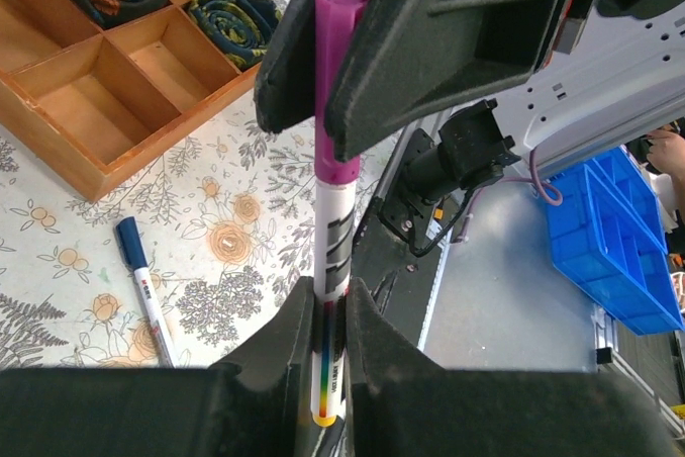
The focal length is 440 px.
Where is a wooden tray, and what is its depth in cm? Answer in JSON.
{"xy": [101, 94], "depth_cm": 36.5}
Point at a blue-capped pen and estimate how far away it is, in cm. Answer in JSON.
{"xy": [125, 229], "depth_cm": 33.0}
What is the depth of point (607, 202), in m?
0.87
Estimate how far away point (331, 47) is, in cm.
8.4
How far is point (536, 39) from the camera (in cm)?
12.0
